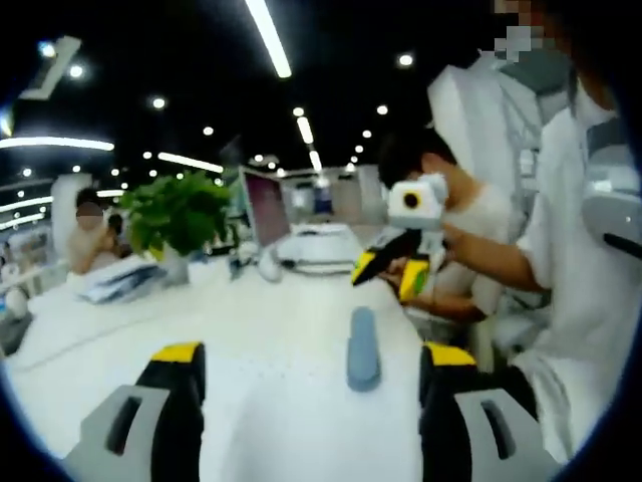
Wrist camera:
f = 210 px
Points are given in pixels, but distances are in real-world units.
The straight-line distance between the spot at pixel (262, 76) and the spot at pixel (157, 331) is three thousand four hundred forty-six millimetres.
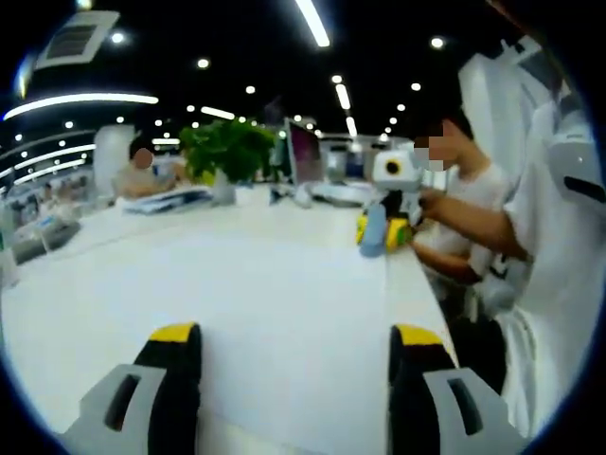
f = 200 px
The straight-line distance between the spot at pixel (441, 266) and the spot at pixel (358, 131) is five thousand five hundred ninety millimetres.
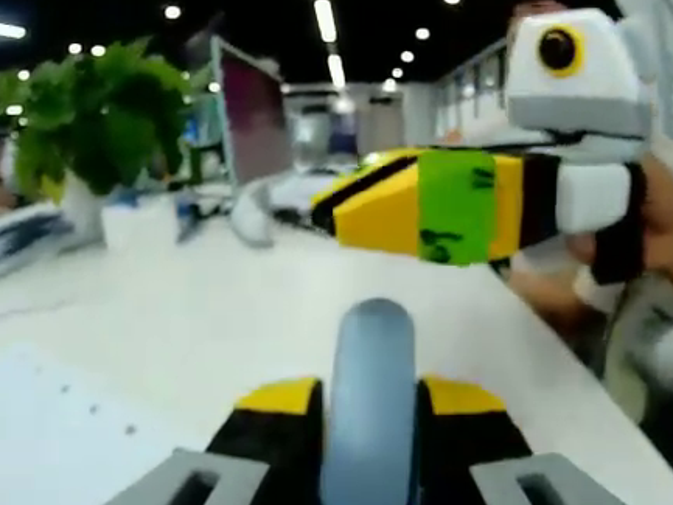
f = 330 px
The straight-line distance between the spot at pixel (353, 266) and the spot at pixel (390, 131) is six thousand three hundred fifty millimetres.
